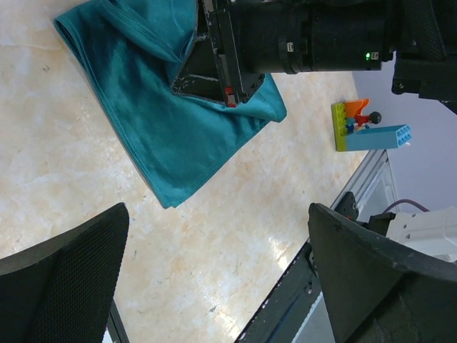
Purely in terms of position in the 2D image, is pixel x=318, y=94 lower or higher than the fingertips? higher
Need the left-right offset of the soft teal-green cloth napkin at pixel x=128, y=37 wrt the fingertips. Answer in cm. 9.2 cm left
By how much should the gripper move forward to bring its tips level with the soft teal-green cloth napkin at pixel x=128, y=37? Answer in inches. 8.8 in
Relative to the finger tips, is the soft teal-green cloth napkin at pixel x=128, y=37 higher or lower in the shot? higher
